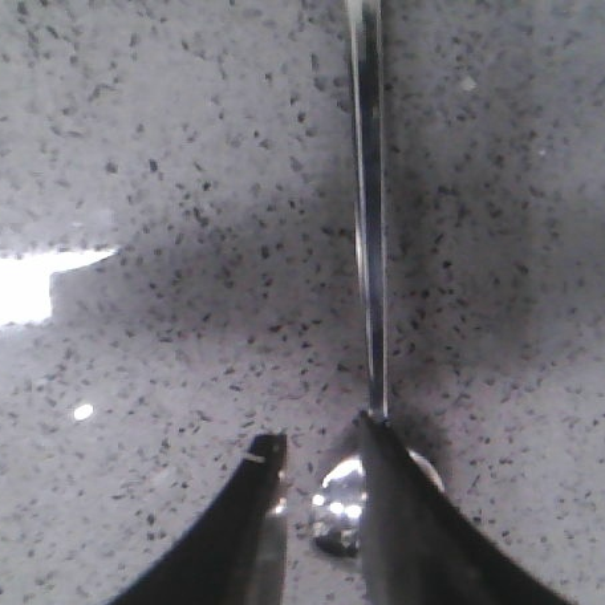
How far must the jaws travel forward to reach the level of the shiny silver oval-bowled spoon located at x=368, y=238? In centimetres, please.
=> 5.6 cm
